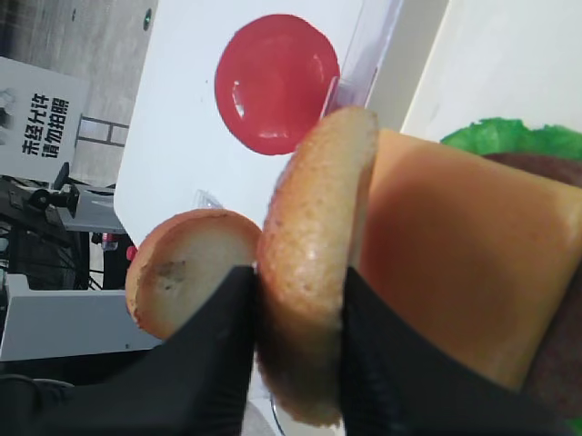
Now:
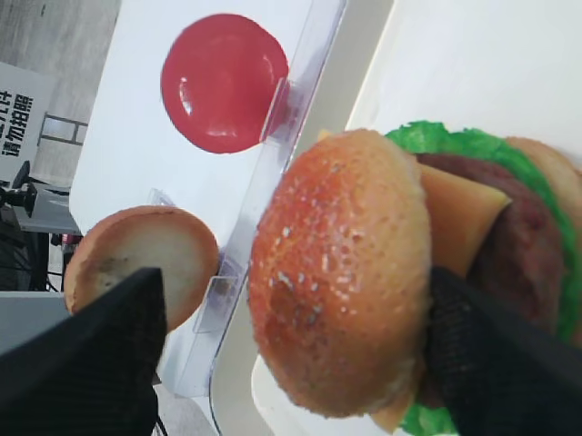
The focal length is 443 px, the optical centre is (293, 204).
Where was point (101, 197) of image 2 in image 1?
[145, 198]
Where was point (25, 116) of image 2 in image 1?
[62, 119]
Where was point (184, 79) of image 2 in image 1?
[236, 82]
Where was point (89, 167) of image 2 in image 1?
[132, 169]
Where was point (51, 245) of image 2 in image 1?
[91, 243]
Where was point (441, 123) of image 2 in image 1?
[519, 121]
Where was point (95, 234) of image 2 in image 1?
[154, 239]
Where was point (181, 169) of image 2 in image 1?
[226, 170]
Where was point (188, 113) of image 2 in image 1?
[241, 115]
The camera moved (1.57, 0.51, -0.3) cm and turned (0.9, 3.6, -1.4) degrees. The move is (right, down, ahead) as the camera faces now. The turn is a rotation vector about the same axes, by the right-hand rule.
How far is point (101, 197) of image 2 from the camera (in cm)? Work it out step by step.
Same point in image 1: (145, 198)
Lens distortion: small
With the camera's turn undone = (145, 198) rotated by (-0.9, -3.6, 1.4) degrees = (113, 201)
Disparity in x = 113 - 101 = 12 px
Pixels from centre = 113 - 293 = -180 px
Depth = (focal length * move right - pixels from centre * move ahead) / disparity = (443 * 1.57 - (-180) * (-0.3)) / 12 = (695.51 - 54) / 12 = 641.51 / 12 = 53.5 cm
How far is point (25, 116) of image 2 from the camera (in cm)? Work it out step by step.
Same point in image 1: (62, 119)
Lens distortion: small
With the camera's turn undone = (62, 119) rotated by (-0.9, -3.6, 1.4) degrees = (28, 117)
Disparity in x = 28 - 25 = 3 px, too small to triangulate
Depth by eye ~ 222.3 cm
